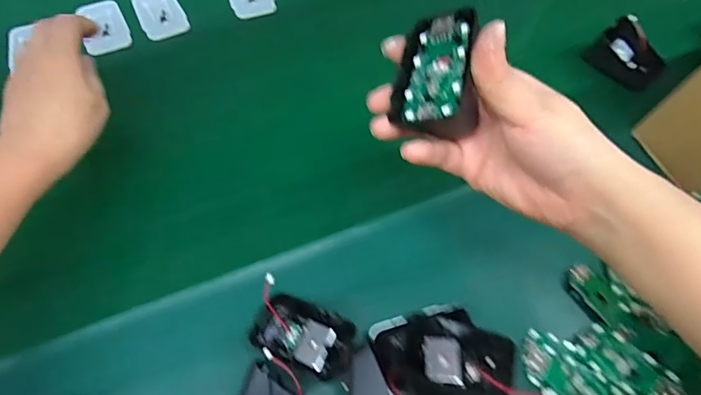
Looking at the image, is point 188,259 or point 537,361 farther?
point 188,259

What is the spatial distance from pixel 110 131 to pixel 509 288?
38.0 centimetres

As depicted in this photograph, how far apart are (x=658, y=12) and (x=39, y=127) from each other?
6.636 feet

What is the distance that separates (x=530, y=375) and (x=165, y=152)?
0.376 m

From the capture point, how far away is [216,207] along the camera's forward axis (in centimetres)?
49.7

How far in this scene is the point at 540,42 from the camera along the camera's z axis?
1.387m

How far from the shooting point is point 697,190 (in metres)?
0.428

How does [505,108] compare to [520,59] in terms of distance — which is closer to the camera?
[505,108]

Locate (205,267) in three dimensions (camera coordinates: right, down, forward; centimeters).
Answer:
(-14.5, 7.0, 47.4)

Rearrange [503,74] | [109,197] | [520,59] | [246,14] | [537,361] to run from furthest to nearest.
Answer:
[520,59]
[246,14]
[109,197]
[537,361]
[503,74]

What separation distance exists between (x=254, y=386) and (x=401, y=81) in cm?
20.7

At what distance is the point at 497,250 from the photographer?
408 millimetres

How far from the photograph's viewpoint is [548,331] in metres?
0.382

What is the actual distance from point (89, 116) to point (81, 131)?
13mm

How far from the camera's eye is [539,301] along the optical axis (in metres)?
0.388

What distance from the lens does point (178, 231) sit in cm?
46.4

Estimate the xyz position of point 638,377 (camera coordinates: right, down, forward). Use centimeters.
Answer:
(19.9, 12.5, 35.4)

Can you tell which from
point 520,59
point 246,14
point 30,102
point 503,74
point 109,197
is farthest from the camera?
point 520,59

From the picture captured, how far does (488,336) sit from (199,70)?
1.264ft

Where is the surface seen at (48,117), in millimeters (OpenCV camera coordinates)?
(-195, -52, 299)

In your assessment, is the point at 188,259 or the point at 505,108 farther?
the point at 188,259

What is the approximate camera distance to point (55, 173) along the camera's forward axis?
29.3cm

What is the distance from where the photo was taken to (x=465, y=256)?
415 millimetres
